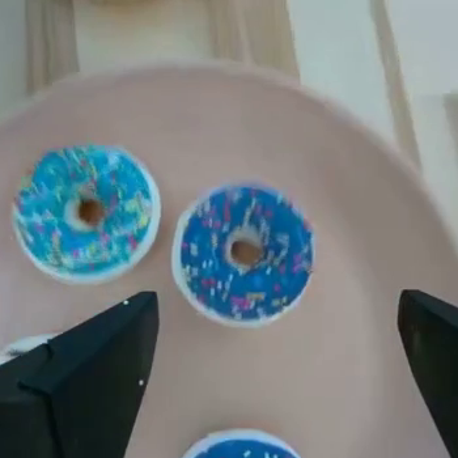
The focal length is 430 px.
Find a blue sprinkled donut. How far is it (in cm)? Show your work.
Position in the image: (85, 245)
Endpoints: (13, 213), (158, 213)
Size in the image = 158 - 13 = 145 px
True size: about 4.2 cm
Depth = focal length * true size / size in the image = 430 * 4.2 / 145 = 12.5 cm
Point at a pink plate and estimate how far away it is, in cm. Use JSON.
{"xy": [302, 378], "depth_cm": 14.0}
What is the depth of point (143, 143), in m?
0.139
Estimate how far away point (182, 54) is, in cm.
15.9
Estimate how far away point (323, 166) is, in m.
0.141
